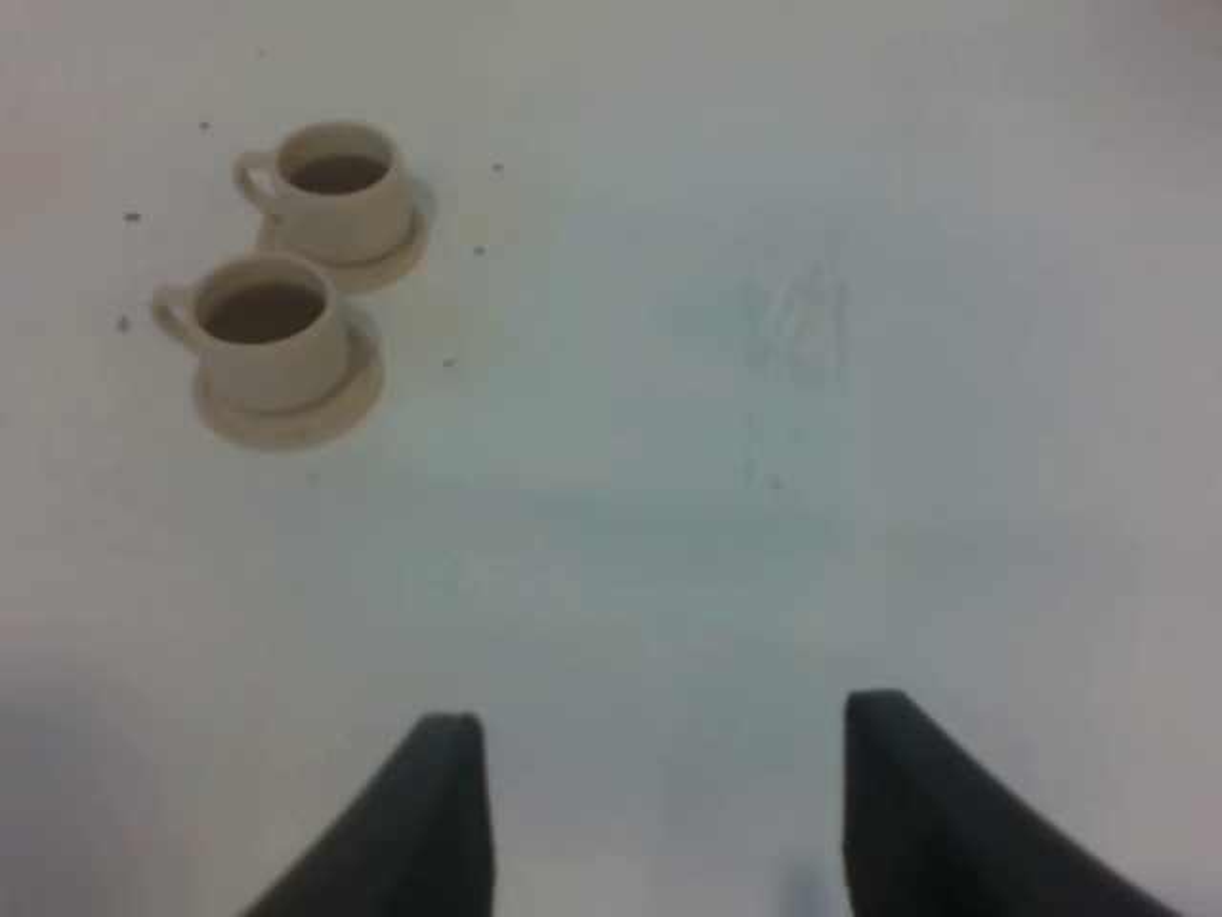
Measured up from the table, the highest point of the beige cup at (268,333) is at 5.3 centimetres.
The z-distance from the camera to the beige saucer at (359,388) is 47.7 centimetres.
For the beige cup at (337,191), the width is 6.1 centimetres.
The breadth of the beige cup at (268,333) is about 5.4 centimetres.
